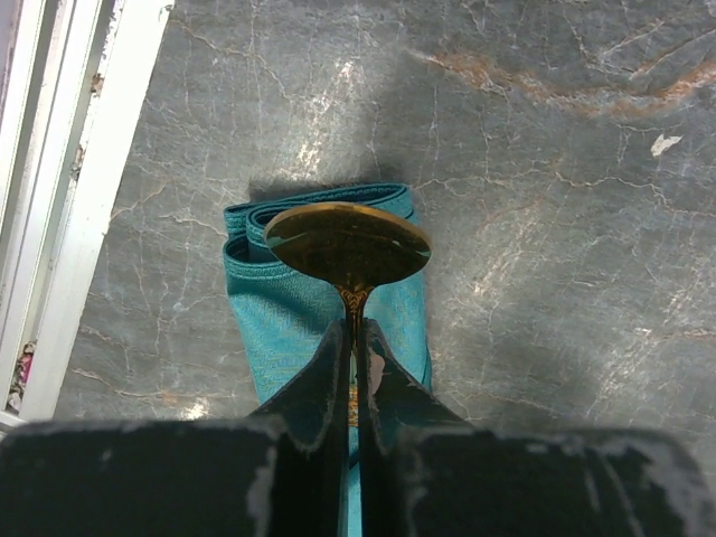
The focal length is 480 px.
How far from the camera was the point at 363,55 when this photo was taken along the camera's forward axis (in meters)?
0.175

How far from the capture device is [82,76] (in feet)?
0.682

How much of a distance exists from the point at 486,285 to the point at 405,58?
3.86 inches

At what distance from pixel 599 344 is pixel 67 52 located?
269 mm

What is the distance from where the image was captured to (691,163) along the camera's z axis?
18.2cm

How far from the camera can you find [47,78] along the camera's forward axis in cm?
22.4

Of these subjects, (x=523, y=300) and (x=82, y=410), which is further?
(x=82, y=410)

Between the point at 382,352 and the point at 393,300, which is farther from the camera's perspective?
the point at 393,300

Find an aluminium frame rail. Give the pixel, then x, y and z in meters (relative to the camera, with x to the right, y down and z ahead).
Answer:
[64, 213], at (-0.145, -0.027, 0.238)

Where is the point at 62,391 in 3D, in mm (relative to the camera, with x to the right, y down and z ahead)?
(-155, 64, 252)

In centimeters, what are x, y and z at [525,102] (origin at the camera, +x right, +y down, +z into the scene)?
(6.2, -6.1, 17.7)

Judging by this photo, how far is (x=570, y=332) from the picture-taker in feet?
0.706

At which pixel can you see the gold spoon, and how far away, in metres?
(347, 238), 0.125 metres

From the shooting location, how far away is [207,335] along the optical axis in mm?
230

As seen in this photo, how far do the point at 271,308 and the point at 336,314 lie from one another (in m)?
0.025

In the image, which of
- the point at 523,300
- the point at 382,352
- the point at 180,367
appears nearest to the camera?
the point at 382,352

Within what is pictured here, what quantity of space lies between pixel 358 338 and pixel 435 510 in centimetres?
9.7

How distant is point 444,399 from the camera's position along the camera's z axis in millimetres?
235

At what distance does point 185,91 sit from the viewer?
0.607 ft
